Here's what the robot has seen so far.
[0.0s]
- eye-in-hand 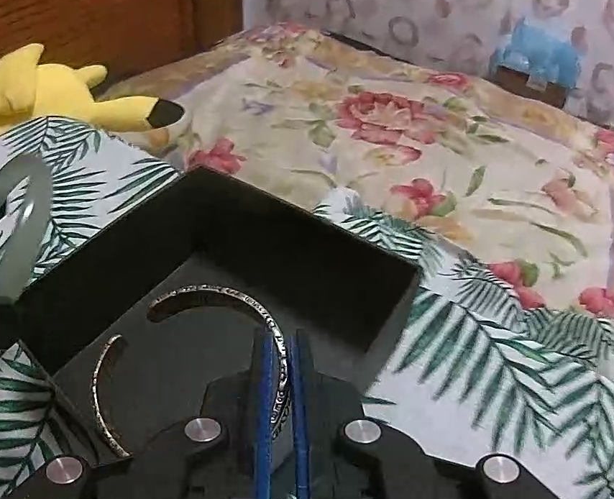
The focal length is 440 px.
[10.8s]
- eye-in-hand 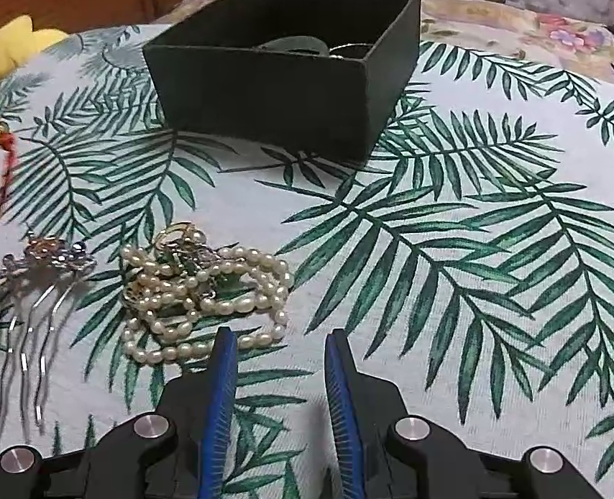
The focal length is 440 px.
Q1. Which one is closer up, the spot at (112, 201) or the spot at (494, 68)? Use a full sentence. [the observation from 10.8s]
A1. Of the two, the spot at (112, 201) and the spot at (494, 68), the one nearest the camera is the spot at (112, 201).

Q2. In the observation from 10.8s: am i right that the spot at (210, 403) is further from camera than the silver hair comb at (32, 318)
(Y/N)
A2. N.

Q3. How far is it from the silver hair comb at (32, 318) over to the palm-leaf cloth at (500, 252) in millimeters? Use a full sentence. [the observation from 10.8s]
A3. In the real scene, the silver hair comb at (32, 318) and the palm-leaf cloth at (500, 252) are separated by 206 millimetres, point to point.

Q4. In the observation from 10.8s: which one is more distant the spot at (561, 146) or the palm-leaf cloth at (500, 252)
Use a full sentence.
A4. Of the pair the spot at (561, 146) and the palm-leaf cloth at (500, 252), the one farther out is the spot at (561, 146).

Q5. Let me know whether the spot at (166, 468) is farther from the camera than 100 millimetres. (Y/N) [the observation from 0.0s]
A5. N.

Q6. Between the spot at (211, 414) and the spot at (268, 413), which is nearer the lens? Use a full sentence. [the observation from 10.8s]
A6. Depth-wise, of the spot at (268, 413) and the spot at (211, 414), the nearer is the spot at (211, 414).

